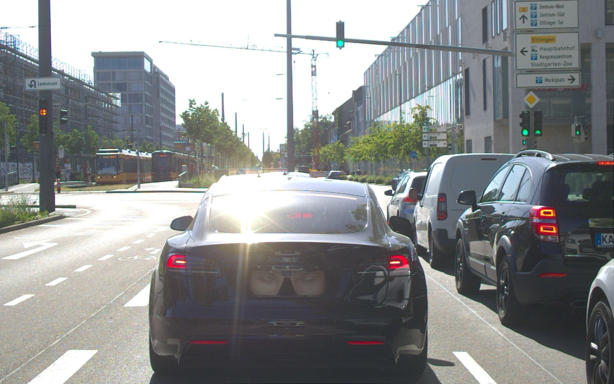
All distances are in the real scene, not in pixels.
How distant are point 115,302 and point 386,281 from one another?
6.05m

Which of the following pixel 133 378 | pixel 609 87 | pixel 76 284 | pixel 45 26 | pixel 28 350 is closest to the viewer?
pixel 133 378

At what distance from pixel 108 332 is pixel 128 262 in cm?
727

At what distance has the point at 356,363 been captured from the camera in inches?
274

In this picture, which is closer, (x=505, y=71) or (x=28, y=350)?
(x=28, y=350)

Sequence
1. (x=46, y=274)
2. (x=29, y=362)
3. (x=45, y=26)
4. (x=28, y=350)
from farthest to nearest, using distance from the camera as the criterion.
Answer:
(x=45, y=26) → (x=46, y=274) → (x=28, y=350) → (x=29, y=362)

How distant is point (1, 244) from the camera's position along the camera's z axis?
833 inches

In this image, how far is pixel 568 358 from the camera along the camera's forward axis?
9.26m

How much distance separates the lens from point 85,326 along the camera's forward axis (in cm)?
1060

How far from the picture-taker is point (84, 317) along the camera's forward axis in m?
11.2

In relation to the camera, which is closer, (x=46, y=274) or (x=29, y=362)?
(x=29, y=362)

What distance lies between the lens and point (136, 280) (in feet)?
48.8

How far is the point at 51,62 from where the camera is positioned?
34410 millimetres

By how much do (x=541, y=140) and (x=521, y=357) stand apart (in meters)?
55.6

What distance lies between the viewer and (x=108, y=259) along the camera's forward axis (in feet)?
59.5

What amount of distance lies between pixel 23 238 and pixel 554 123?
5683 centimetres

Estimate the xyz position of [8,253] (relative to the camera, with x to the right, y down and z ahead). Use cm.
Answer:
(-510, 112, 1882)

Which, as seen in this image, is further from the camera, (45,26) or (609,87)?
(609,87)

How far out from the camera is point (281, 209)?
7.84m

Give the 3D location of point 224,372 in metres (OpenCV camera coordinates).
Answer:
(-0.53, 1.21, 7.24)

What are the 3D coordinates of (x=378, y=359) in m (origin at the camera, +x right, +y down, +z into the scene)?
(0.47, 1.09, 7.03)

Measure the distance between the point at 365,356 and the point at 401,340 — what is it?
25 centimetres

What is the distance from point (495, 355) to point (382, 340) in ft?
7.31
